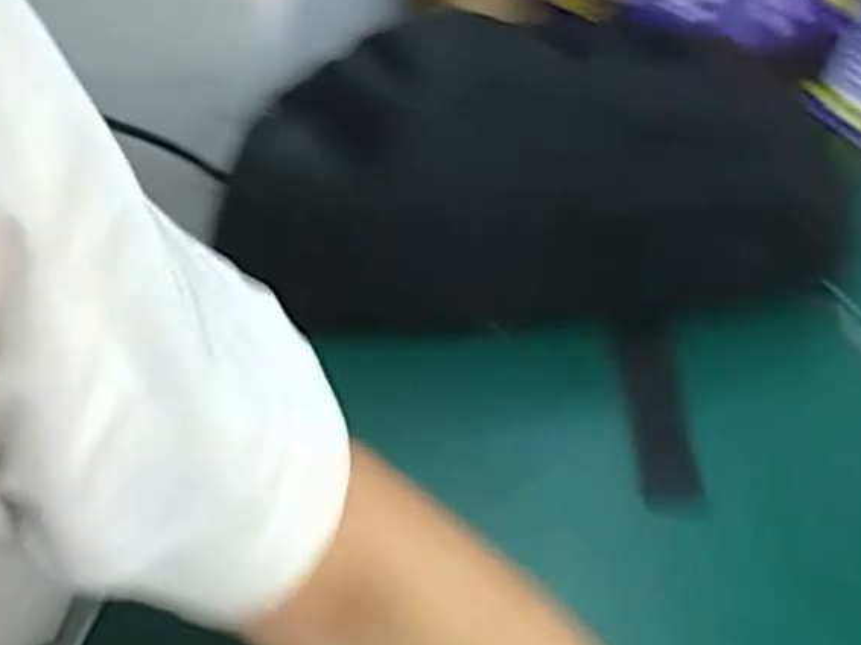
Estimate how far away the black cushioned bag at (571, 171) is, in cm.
42.0
